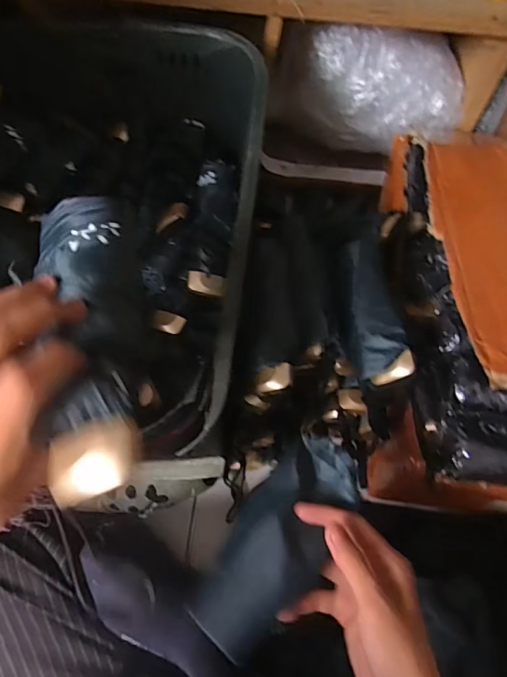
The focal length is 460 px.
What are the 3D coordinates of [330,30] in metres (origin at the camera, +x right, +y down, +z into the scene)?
(0.119, -0.478, 0.709)

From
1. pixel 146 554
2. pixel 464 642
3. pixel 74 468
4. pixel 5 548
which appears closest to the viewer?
pixel 74 468

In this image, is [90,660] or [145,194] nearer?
[90,660]

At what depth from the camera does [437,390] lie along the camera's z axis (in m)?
0.52

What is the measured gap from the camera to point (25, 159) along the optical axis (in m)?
0.56

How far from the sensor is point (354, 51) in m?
0.71

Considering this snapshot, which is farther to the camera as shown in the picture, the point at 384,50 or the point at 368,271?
the point at 384,50

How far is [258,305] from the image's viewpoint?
1.578ft

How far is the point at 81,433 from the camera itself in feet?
0.71

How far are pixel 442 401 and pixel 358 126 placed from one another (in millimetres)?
511

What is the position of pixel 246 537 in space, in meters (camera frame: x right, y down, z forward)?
(-0.005, 0.148, 0.339)

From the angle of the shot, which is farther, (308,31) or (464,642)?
(308,31)

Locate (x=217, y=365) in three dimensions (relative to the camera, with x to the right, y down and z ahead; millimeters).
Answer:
(-29, 22, 373)

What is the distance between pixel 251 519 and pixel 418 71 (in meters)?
0.72

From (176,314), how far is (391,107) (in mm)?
502

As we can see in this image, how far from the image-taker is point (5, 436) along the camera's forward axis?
0.20 m

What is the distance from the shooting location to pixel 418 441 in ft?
1.66

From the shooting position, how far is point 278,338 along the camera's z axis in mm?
470

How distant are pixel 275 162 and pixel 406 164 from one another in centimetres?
27.0

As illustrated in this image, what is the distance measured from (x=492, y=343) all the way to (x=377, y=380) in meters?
0.13

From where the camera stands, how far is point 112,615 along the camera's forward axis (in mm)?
488

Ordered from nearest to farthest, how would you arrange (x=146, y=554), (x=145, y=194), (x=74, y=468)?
(x=74, y=468) → (x=146, y=554) → (x=145, y=194)

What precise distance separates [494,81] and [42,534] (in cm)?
86.5
